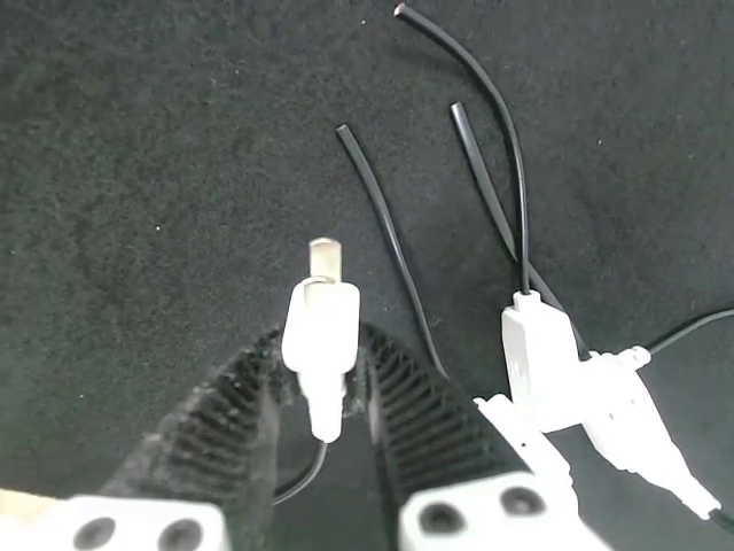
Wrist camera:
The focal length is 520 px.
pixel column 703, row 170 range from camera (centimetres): 22.4
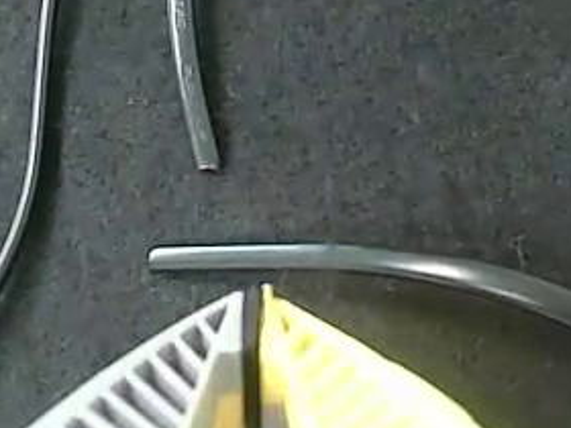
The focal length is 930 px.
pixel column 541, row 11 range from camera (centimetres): 16.9
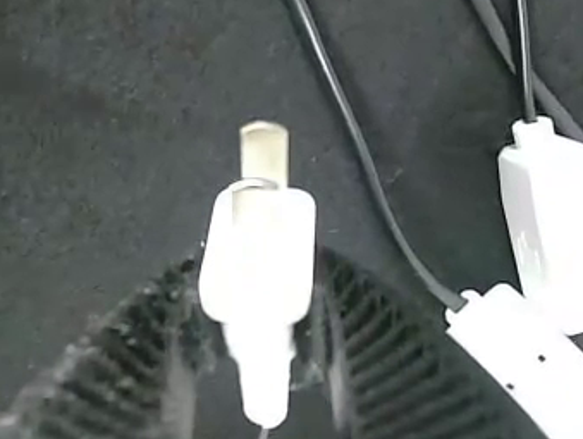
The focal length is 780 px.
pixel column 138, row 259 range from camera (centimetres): 20.7
